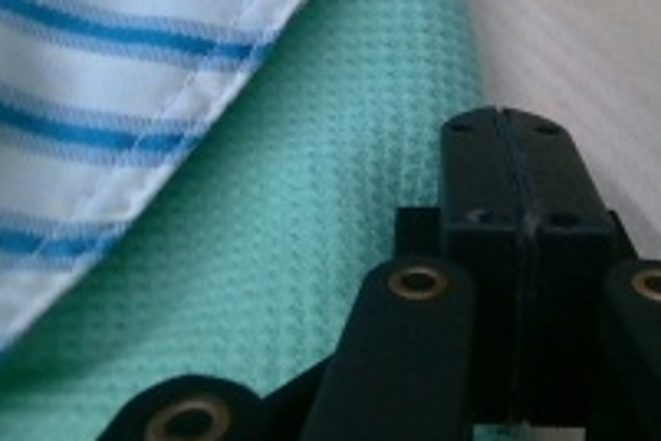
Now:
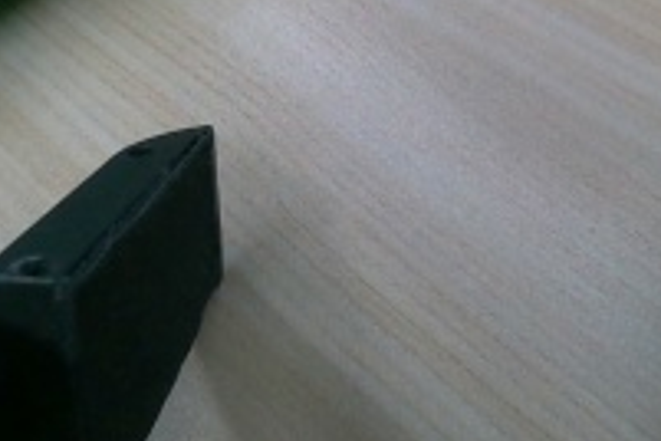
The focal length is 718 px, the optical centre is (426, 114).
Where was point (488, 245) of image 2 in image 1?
out of view
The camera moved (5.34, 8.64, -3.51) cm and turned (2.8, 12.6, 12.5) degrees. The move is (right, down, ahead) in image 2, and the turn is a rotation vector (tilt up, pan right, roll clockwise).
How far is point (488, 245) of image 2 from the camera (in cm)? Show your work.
Match in image 1: out of view, so can't triangulate
Depth by eye ≈ 10.5 cm
